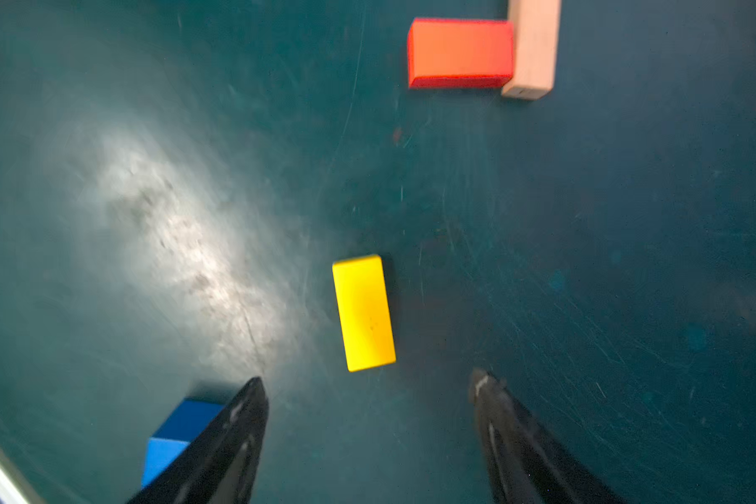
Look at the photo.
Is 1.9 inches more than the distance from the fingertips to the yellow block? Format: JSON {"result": false}
